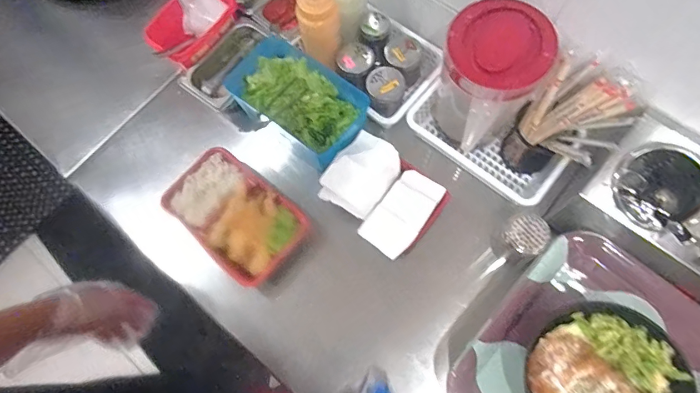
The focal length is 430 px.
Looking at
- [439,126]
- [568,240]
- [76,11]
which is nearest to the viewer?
[568,240]

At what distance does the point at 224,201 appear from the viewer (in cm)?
70.2

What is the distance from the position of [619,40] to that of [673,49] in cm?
5.9

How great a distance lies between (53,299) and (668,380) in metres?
0.750

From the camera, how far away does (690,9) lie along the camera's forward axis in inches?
19.33

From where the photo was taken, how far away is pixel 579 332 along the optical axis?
0.516 meters

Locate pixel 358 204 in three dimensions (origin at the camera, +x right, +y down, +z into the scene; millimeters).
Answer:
(12, 12, 659)

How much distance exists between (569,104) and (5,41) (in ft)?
3.876

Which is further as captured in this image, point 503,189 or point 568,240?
point 503,189

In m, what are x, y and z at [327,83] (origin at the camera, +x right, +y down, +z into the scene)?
(-0.036, -0.181, 0.691)

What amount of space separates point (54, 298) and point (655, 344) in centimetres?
73.5

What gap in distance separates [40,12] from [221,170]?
0.633 metres

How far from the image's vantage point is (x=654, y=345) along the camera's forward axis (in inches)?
19.72

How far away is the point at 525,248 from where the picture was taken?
2.020ft

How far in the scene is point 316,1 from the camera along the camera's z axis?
0.638m

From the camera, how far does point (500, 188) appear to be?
2.300 ft

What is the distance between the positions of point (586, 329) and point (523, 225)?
15.8cm

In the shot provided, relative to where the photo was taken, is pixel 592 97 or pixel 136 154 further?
pixel 136 154

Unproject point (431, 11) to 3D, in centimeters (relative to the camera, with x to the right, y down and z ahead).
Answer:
(14.2, -32.3, 75.2)

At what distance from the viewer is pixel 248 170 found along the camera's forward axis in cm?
71.3

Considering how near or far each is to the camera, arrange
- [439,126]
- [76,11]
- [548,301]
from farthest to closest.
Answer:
1. [76,11]
2. [439,126]
3. [548,301]

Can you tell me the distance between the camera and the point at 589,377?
496mm

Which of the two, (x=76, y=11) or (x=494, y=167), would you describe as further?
(x=76, y=11)
